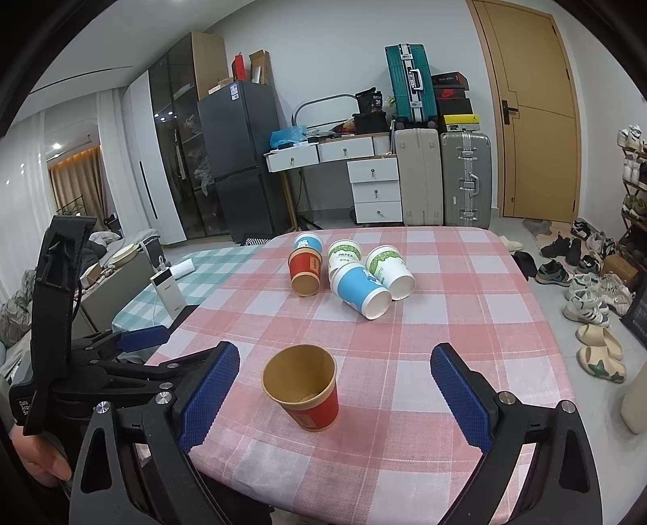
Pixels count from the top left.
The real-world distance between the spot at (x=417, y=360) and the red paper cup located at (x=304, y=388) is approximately 151 mm.
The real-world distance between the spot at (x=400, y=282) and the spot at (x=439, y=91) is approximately 1714 mm.
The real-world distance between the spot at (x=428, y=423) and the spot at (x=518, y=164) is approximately 2377 mm.
